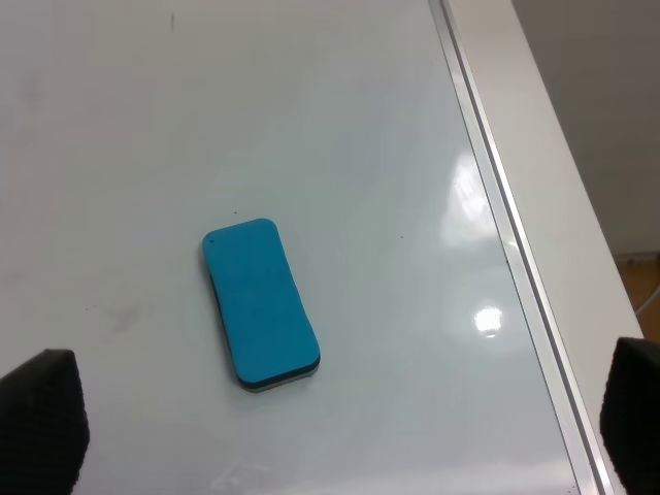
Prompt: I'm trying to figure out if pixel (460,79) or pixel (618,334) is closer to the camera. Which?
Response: pixel (618,334)

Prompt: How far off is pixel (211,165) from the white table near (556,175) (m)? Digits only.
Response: 0.274

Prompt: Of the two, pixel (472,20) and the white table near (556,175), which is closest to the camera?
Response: white table near (556,175)

